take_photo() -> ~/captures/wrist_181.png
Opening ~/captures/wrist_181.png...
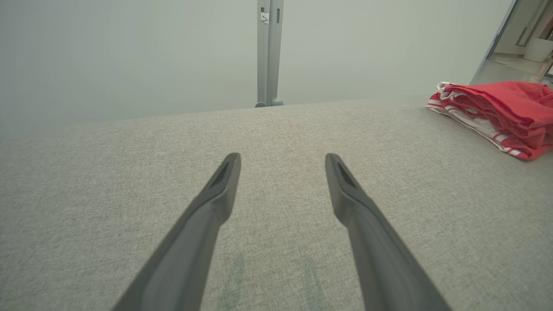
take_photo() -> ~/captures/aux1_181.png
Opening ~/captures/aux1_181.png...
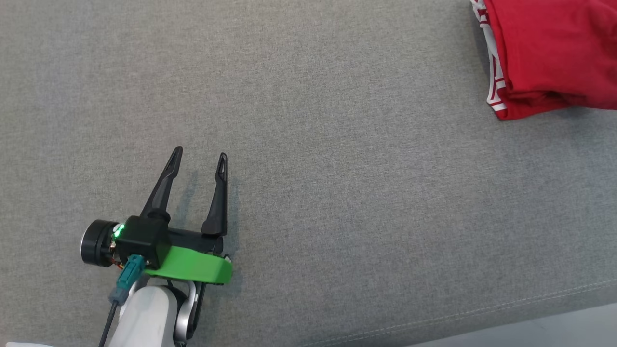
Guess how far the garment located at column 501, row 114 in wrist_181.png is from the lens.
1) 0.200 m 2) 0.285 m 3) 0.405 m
2
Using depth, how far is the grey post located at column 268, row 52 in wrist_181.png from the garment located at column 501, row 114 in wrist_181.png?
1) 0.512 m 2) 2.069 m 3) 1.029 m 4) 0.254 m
1
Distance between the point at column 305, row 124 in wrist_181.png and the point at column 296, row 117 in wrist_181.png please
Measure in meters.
0.024 m
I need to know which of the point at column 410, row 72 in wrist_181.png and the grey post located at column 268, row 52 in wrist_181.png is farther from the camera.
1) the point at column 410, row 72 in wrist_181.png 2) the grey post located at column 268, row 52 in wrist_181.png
1
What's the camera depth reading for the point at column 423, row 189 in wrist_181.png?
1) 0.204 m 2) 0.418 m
1
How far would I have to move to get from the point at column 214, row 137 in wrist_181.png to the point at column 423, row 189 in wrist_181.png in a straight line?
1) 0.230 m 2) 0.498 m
1
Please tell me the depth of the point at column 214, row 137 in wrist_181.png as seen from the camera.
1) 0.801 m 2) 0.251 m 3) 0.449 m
2
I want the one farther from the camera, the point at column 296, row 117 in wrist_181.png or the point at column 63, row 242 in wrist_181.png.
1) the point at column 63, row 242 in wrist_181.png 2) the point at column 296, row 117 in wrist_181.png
2
